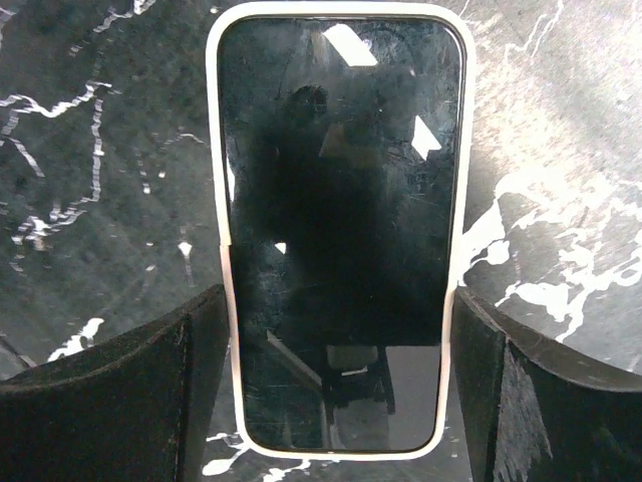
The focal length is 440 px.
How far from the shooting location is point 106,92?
0.158m

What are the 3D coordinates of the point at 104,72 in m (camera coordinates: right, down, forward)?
(-0.073, -0.058, 0.156)

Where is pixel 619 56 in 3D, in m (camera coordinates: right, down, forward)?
(0.087, -0.054, 0.118)

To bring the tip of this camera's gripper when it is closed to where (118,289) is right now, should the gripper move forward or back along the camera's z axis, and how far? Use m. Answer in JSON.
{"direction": "forward", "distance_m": 0.030}

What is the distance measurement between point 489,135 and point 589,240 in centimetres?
4.8

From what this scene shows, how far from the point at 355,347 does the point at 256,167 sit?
2.67 inches

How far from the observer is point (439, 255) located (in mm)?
135

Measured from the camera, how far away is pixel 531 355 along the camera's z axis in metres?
0.080

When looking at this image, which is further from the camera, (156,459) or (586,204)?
(586,204)

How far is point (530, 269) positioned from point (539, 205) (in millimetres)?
22

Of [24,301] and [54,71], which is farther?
[24,301]

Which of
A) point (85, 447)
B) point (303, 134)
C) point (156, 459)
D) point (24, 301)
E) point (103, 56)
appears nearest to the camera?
point (85, 447)

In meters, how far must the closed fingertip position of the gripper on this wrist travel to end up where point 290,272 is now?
0.020

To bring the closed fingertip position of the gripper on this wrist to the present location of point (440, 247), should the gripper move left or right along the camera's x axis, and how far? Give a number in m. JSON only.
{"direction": "right", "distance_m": 0.031}

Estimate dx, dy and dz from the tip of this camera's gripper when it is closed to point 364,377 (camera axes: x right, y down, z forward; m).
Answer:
(0.009, 0.028, 0.002)

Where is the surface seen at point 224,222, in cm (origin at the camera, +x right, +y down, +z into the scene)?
(-3.0, -0.6, 13.9)

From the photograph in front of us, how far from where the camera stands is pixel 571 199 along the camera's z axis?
13.1 centimetres

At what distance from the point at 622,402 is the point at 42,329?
0.696 feet

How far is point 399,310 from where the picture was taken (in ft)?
0.466

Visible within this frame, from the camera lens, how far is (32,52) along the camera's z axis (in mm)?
160

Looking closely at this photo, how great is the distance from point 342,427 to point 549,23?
0.487ft

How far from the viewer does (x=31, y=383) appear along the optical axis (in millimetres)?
73

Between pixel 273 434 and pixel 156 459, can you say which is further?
pixel 273 434

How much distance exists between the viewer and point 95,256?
178 mm

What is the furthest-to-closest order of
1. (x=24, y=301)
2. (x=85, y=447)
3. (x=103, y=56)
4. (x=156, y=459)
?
(x=24, y=301) > (x=103, y=56) > (x=156, y=459) > (x=85, y=447)

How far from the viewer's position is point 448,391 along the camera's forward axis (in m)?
0.159

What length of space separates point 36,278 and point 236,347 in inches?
3.76
